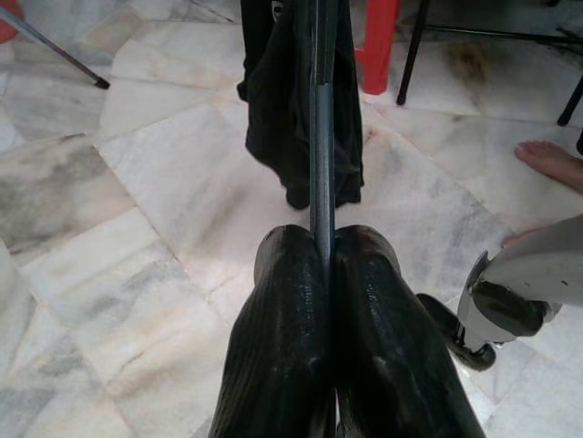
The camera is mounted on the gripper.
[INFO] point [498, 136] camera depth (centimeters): 94
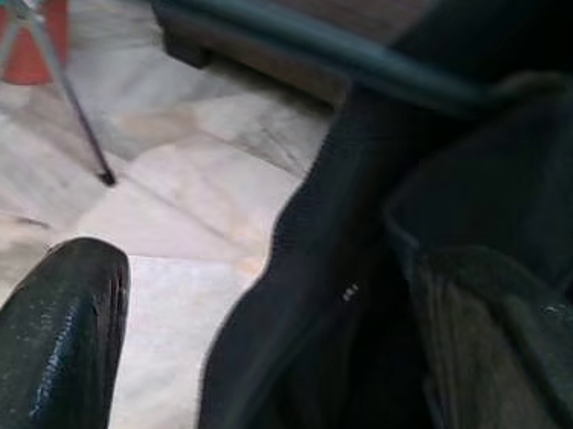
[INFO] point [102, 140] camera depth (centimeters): 123
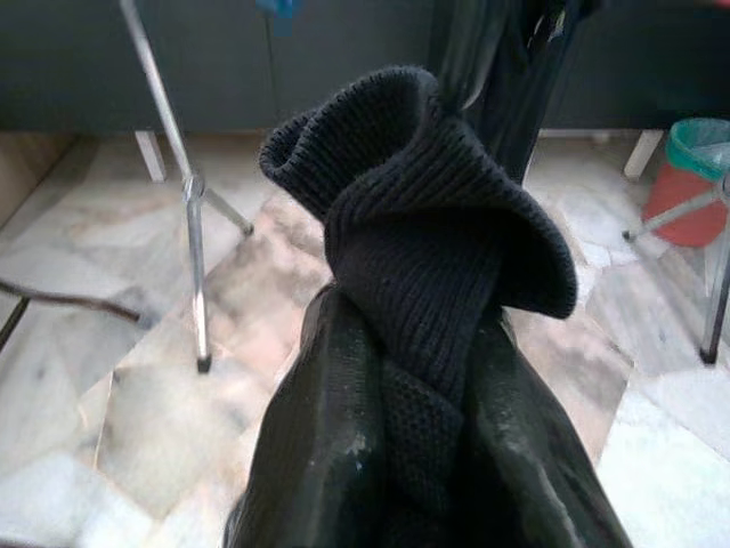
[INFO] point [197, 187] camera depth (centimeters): 83
